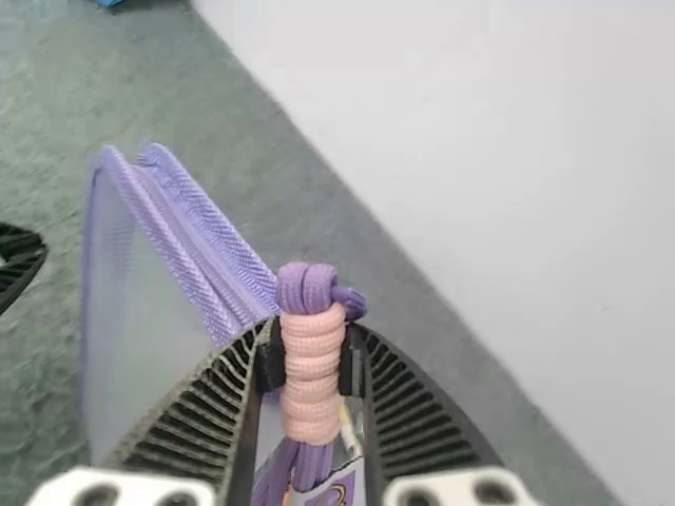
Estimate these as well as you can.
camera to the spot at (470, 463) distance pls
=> 8.3 cm
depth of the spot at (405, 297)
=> 52.3 cm
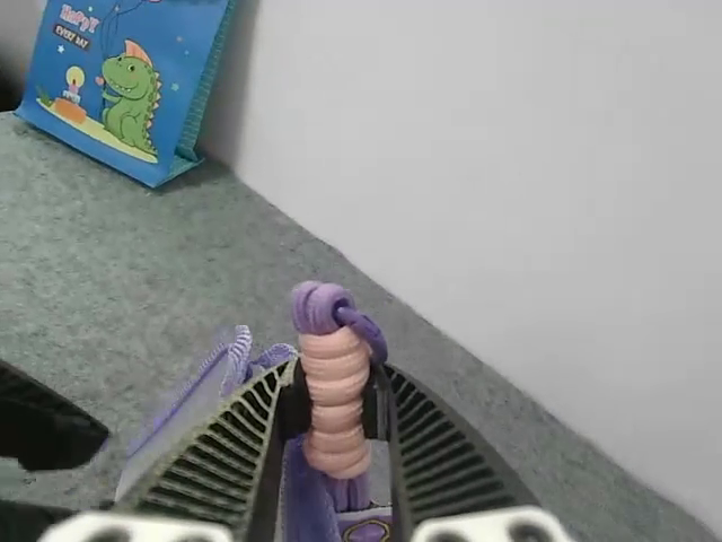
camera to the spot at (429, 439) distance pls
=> 10.0 cm
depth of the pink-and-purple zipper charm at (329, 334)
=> 12.5 cm
